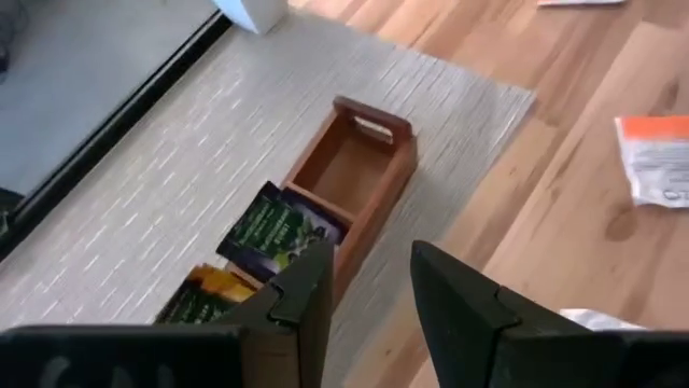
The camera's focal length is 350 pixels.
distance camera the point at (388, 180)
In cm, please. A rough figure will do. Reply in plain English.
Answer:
Maybe 27 cm.
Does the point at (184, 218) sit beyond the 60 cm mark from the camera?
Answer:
Nope
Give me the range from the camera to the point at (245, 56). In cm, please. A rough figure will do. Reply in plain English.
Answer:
It's 42 cm away.
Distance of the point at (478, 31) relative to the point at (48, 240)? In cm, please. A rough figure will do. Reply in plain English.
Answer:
Somewhere around 51 cm.
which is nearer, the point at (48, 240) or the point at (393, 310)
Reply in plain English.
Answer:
The point at (393, 310) is closer to the camera.
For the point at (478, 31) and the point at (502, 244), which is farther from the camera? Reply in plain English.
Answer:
I'd go with the point at (478, 31).
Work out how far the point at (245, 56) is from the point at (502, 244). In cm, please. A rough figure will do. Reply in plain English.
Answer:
I get 35 cm.
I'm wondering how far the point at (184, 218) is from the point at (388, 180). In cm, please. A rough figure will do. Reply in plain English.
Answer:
Roughly 21 cm.
